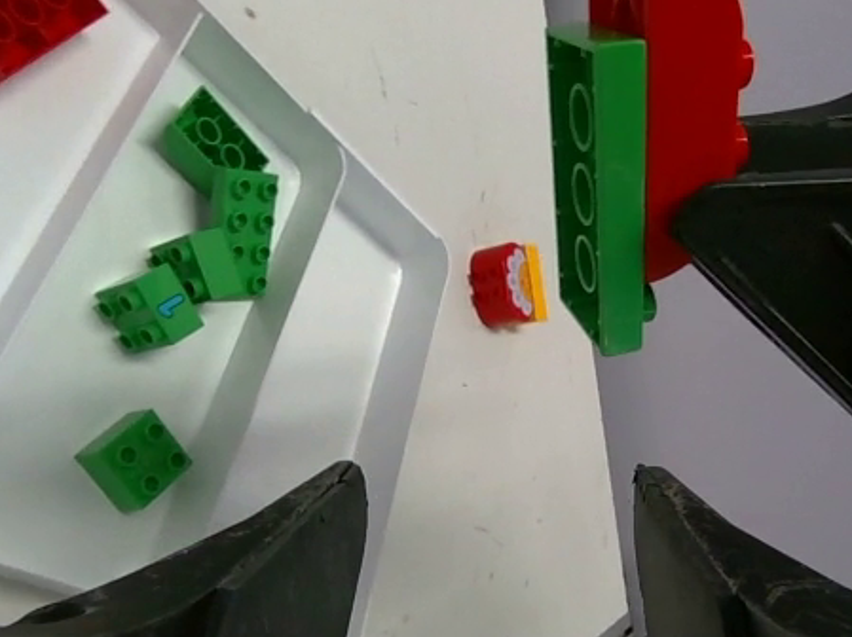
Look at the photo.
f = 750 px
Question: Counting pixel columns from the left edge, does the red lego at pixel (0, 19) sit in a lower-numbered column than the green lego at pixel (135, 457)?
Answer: Yes

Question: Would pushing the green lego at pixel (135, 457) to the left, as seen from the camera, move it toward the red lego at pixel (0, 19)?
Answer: Yes

